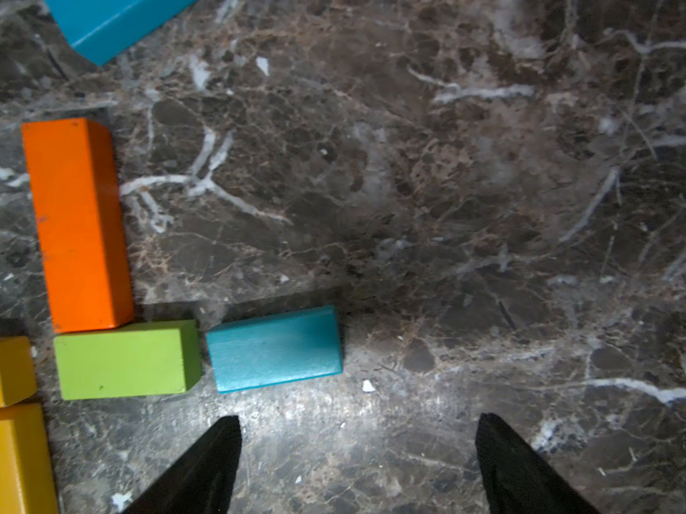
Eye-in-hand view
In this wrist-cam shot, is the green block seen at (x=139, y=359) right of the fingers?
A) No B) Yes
A)
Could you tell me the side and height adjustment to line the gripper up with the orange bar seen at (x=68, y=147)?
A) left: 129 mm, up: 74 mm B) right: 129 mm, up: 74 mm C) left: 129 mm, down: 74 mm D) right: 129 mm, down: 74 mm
A)
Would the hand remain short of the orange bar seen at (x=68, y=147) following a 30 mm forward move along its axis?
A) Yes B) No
A)
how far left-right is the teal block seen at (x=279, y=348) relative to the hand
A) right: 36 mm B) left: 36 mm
B)
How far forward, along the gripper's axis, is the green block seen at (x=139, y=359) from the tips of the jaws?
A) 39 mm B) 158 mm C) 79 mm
A)
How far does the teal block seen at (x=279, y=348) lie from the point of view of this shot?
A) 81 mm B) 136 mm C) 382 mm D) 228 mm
B)
